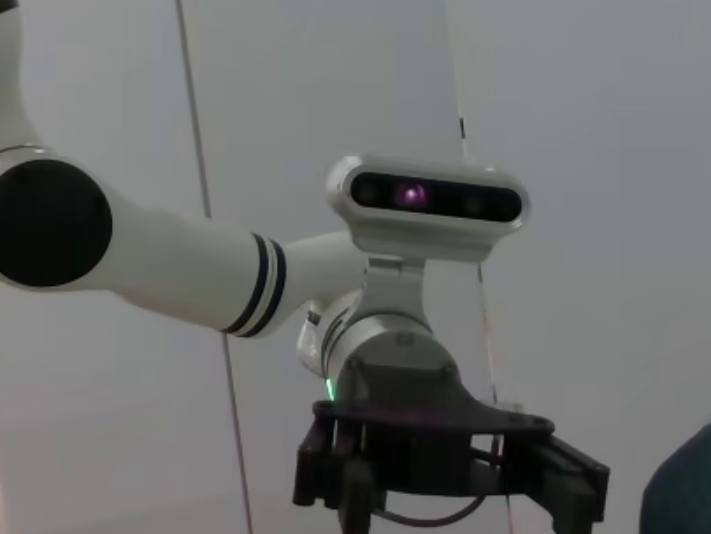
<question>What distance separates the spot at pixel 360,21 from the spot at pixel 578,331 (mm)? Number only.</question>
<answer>532</answer>
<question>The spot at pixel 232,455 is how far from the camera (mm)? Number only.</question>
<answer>1733</answer>
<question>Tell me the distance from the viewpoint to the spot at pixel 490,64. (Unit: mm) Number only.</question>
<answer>1443</answer>
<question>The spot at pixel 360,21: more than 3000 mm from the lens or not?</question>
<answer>nope</answer>
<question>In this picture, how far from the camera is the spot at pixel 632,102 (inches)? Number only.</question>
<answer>55.1</answer>
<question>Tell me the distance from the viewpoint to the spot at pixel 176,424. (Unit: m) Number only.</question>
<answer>1.739</answer>
